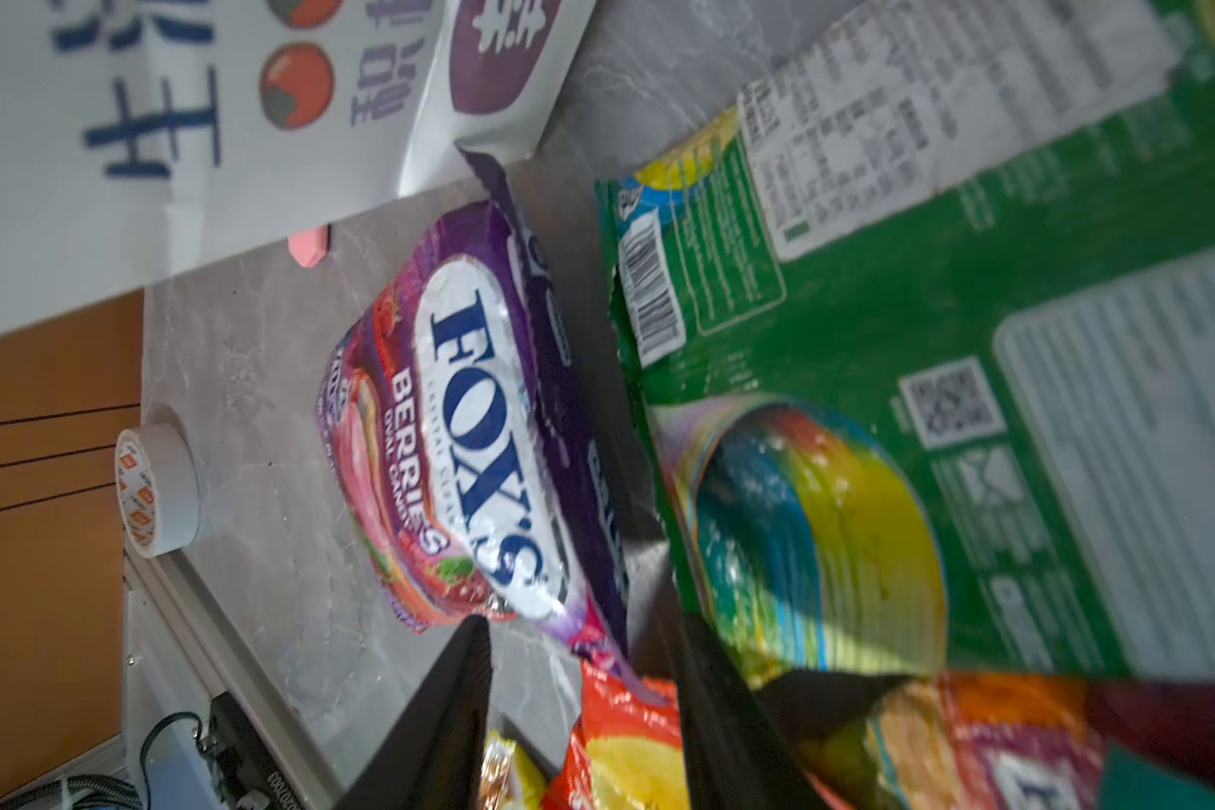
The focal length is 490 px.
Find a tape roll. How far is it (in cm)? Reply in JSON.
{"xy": [155, 470], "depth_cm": 35.1}
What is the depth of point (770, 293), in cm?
10.4
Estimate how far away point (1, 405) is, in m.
0.375
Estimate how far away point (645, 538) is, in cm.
15.9
